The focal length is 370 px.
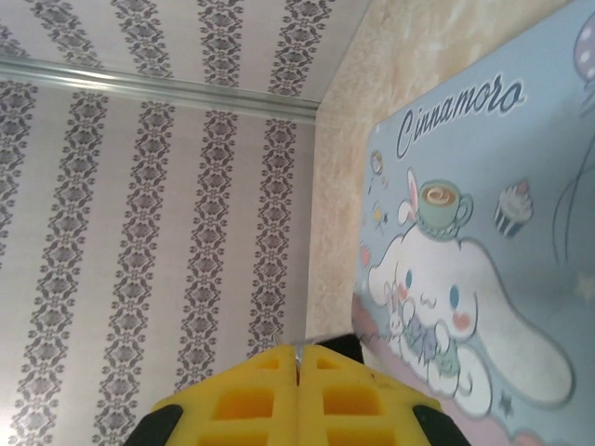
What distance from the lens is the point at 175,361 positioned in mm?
701

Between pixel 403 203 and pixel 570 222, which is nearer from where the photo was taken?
pixel 570 222

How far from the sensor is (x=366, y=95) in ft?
1.540

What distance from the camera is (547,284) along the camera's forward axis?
8.9cm

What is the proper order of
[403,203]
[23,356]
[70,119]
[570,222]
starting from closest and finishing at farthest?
[570,222] < [403,203] < [23,356] < [70,119]

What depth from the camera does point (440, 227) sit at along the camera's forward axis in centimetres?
13.9

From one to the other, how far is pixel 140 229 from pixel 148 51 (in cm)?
33.9

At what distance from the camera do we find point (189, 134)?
2.569 feet

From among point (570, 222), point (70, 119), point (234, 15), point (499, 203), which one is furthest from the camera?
point (70, 119)

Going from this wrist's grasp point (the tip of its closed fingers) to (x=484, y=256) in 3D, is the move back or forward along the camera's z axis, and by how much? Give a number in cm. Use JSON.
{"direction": "forward", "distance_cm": 1.9}

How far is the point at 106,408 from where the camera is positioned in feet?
2.186

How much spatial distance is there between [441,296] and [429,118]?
0.248 feet

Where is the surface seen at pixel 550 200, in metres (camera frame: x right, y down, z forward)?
(0.063, -0.007, 0.090)

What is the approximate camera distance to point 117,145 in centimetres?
75.0

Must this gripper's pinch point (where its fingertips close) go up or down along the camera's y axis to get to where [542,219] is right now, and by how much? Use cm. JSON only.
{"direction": "up", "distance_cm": 3.7}

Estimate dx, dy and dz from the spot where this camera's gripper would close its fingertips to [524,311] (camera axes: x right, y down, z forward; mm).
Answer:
(59, -13, 2)

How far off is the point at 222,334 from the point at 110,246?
0.919 ft

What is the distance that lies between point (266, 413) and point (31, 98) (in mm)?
899

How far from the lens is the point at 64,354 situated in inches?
26.29

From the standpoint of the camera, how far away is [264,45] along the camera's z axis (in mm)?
646

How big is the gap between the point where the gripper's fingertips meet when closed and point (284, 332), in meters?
0.680

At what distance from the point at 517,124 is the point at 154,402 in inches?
29.83

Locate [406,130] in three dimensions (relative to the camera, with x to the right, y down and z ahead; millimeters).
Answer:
(53, -47, 177)

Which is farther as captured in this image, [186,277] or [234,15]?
[186,277]

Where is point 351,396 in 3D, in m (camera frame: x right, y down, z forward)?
(0.011, 0.033, 0.071)

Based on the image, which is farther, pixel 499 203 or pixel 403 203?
pixel 403 203
